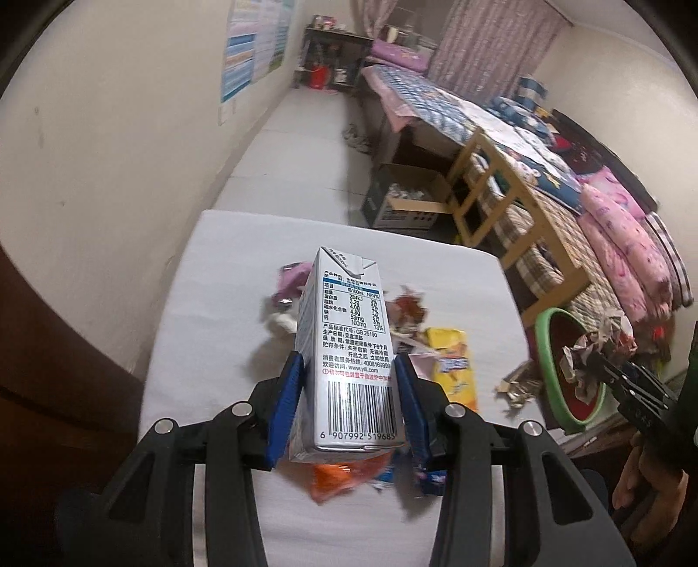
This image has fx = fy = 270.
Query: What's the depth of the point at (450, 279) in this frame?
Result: 16.1 in
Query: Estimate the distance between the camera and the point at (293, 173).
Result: 47.3 in
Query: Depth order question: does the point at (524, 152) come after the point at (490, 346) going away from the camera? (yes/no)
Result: Yes
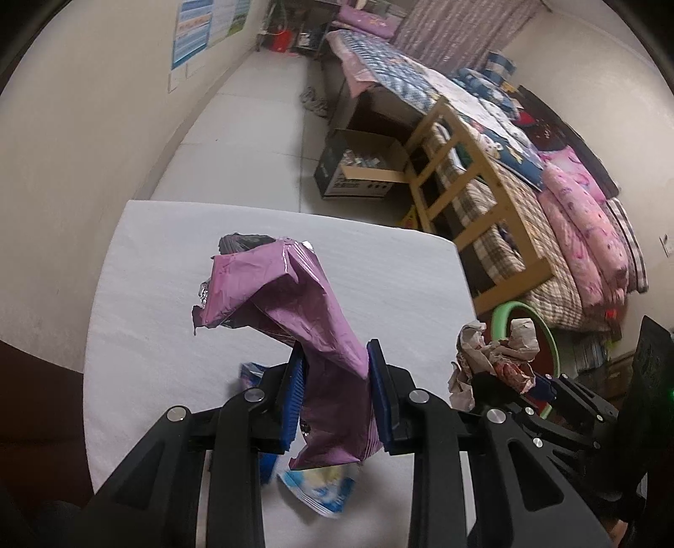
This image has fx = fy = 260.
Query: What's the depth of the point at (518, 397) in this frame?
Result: 4.7 in
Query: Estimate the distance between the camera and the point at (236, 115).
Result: 42.4 in
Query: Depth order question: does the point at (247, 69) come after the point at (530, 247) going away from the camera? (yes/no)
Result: Yes
